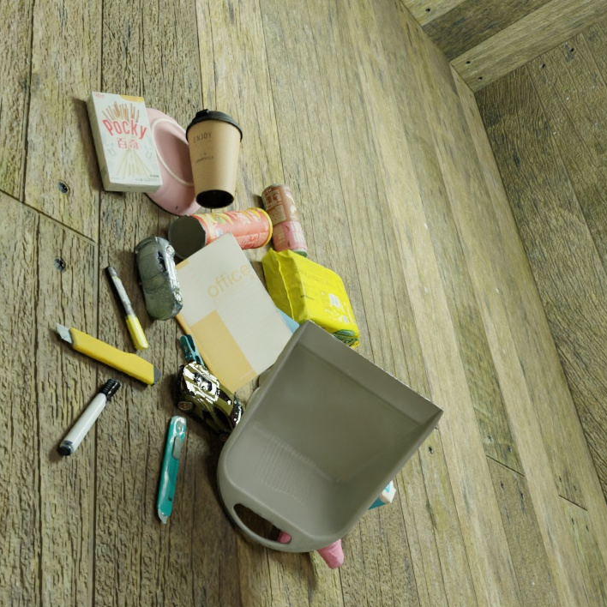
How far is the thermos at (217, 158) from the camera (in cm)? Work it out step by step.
Opposite edges: (217, 111), (204, 208)
Physical size across the view ≈ 15.6 cm
Size in pixels = √((217 - 204)² + (208 - 111)²) = 98 px
Focal length ≈ 790 px
Depth = focal length · physical size / size in pixels = 790 · 15.6 / 98 = 125.8 cm
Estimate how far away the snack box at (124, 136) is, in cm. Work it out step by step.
Opposite edges: (114, 93), (134, 191)
Physical size across the view ≈ 14.8 cm
Size in pixels = √((134 - 114)² + (191 - 93)²) = 100 px
Depth = focal length · physical size / size in pixels = 790 · 14.8 / 100 = 116.9 cm
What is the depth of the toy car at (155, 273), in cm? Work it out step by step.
Opposite edges: (151, 236), (165, 320)
Physical size across the view ≈ 11.9 cm
Size in pixels = √((165 - 151)² + (320 - 236)²) = 85 px
Depth = focal length · physical size / size in pixels = 790 · 11.9 / 85 = 110.6 cm
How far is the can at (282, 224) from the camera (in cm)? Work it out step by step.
Opposite edges: (275, 184), (291, 250)
Physical size across the view ≈ 12.7 cm
Size in pixels = √((291 - 275)² + (250 - 184)²) = 68 px
Depth = focal length · physical size / size in pixels = 790 · 12.7 / 68 = 147.5 cm
